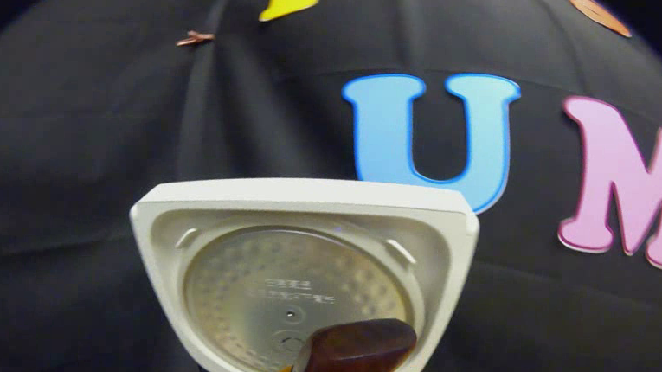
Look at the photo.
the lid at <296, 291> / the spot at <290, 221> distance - 0.06 metres.
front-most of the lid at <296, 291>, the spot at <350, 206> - The spot at <350, 206>.
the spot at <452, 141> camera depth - 0.43 metres.
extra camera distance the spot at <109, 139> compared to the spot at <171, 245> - 0.47 metres.
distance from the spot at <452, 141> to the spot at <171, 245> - 0.43 metres.
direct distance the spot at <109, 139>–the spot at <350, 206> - 0.86 metres.
